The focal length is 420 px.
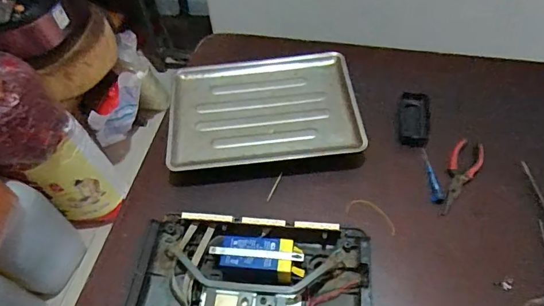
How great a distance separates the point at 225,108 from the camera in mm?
804

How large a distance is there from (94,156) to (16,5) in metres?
0.49

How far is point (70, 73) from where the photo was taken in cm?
134.0

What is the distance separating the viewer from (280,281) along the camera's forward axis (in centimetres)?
60.0

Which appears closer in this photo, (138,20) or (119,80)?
(119,80)

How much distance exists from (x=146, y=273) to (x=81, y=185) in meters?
0.88

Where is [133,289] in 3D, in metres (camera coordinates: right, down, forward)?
(-0.189, 0.187, 0.574)

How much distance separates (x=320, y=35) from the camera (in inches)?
60.73

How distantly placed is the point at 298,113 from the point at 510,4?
1.37 meters

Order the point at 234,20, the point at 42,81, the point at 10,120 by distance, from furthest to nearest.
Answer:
the point at 234,20 > the point at 42,81 > the point at 10,120

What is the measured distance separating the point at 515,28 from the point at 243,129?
4.593 feet

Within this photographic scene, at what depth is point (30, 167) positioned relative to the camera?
1.20 m

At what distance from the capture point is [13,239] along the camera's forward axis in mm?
1120

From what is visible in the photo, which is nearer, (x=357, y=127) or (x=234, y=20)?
(x=357, y=127)

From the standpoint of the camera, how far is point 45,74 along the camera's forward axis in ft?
4.19

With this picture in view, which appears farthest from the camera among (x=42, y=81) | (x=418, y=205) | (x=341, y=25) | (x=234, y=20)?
(x=341, y=25)

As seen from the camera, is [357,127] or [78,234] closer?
[357,127]

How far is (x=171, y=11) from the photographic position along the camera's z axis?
186.3cm

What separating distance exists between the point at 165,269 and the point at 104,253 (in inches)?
4.80

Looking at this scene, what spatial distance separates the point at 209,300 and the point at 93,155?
98.2 centimetres

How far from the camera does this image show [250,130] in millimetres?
765

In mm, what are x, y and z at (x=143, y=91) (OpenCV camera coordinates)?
(-523, -252, 1716)

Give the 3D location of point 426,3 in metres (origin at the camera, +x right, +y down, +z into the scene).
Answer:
(0.629, -0.611, 1.711)
